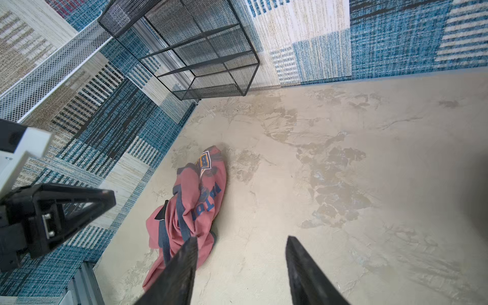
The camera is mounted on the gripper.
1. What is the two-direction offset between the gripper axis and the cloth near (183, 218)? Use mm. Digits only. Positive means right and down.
(-111, 180)
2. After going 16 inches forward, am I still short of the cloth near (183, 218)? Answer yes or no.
No
